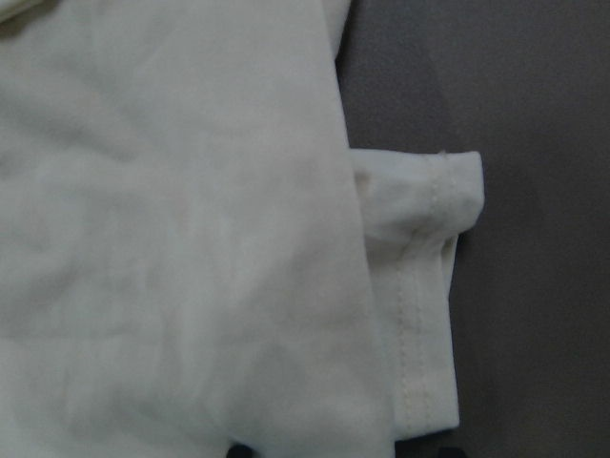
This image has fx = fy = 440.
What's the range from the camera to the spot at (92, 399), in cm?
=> 14.7
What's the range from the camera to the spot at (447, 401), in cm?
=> 14.1
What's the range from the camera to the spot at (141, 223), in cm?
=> 14.6
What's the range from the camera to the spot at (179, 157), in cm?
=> 14.3
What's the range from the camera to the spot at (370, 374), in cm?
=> 12.8
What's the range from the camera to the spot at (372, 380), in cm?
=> 12.8
